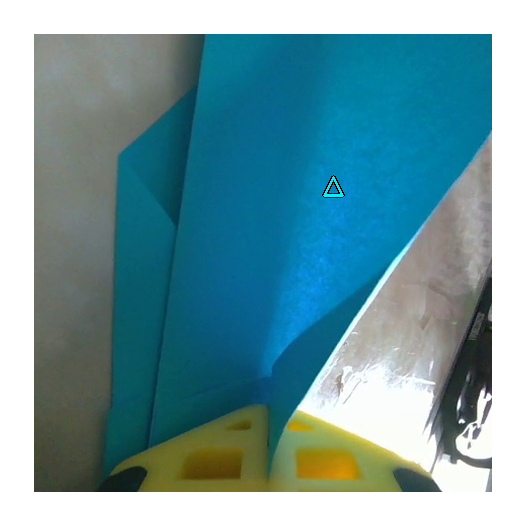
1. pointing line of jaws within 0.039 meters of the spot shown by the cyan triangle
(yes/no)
No.
